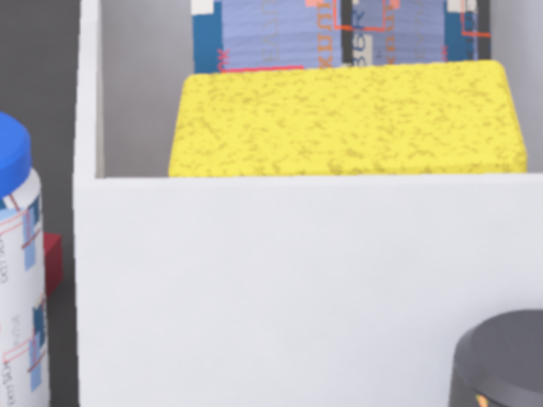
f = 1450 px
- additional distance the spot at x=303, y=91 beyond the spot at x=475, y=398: 9.6 centimeters
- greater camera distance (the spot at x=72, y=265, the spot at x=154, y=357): the spot at x=72, y=265
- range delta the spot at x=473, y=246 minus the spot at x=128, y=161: -30.0 centimeters
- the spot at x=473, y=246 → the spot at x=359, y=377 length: 5.3 centimeters
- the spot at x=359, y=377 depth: 43.3 centimeters
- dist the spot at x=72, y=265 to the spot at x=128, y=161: 5.8 centimeters
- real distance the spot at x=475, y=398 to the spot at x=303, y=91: 13.8 centimeters
